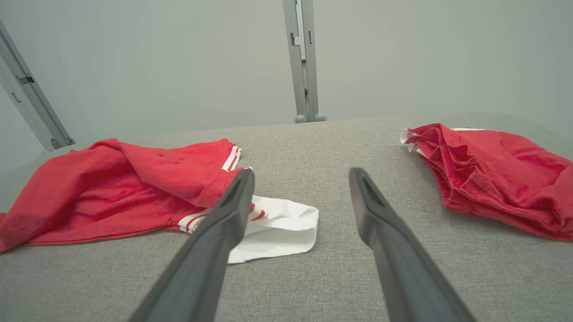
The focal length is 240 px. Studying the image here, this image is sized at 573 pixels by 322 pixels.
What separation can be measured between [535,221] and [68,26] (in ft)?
3.911

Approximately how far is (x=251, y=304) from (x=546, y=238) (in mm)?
263

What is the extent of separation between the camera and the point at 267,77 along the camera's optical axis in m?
0.788

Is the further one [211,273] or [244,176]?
[244,176]

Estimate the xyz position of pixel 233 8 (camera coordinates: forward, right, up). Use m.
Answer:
(0.690, -0.157, 0.447)

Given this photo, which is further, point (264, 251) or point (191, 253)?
point (264, 251)

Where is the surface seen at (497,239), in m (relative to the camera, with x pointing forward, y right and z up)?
(0.205, 0.188, -0.070)

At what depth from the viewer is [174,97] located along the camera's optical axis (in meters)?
0.853

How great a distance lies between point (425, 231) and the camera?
22.0cm

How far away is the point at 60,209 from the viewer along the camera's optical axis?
271 millimetres

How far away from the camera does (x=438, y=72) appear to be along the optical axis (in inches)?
28.31

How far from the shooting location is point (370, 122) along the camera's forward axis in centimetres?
44.9

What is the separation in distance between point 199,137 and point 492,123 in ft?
1.754

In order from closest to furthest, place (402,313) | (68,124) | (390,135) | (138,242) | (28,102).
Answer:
(402,313)
(138,242)
(390,135)
(28,102)
(68,124)

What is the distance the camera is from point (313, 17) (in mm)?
681

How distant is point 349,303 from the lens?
181mm

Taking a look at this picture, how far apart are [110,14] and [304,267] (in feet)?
3.098

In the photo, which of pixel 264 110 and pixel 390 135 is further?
pixel 264 110

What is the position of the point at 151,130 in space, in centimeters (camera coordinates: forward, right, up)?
(93.7, -52.7, 11.7)

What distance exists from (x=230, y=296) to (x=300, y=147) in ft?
0.761

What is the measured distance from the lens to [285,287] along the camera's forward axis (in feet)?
0.645

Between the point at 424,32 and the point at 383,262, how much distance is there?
809mm

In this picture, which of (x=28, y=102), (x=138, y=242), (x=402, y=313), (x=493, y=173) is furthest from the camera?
(x=28, y=102)
